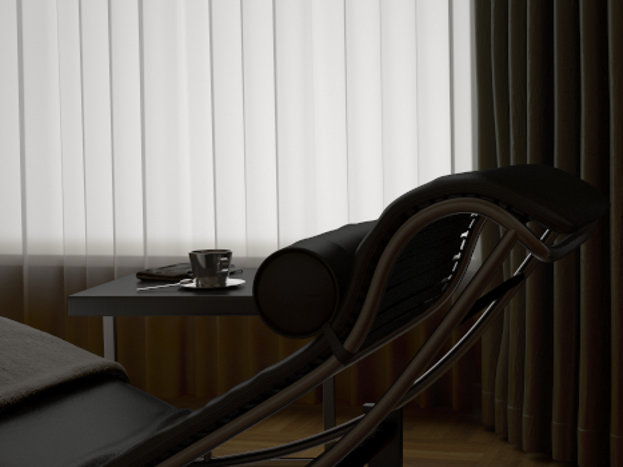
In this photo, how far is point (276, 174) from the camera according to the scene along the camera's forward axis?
3584mm

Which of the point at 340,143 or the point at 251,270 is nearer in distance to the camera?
the point at 251,270

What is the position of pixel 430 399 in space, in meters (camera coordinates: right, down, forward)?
(0.35, 0.49, 3.48)

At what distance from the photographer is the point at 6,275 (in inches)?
156

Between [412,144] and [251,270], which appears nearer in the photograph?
[251,270]

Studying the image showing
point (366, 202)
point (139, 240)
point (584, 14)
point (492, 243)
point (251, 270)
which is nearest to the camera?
point (584, 14)

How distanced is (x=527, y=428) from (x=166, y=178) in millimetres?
1400

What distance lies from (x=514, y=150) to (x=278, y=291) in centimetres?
156

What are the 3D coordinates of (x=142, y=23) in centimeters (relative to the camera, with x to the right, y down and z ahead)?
(-52, -65, 370)

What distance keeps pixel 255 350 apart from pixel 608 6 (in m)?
1.56

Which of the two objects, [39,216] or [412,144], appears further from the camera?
[39,216]

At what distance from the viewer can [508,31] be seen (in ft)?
10.1

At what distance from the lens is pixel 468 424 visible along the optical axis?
3.44 meters

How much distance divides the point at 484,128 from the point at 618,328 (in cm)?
76

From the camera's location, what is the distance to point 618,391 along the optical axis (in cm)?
279

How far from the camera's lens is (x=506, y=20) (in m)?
3.13

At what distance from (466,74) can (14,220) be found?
1.58m

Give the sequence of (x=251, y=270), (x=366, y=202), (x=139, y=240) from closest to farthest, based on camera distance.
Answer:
1. (x=251, y=270)
2. (x=366, y=202)
3. (x=139, y=240)

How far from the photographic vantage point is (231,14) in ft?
11.9

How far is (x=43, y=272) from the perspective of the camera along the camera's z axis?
3.90 meters

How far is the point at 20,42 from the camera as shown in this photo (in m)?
3.85

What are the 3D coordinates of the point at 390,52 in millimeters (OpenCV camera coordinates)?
(231, -531, 3444)

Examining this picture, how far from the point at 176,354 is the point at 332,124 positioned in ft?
2.88
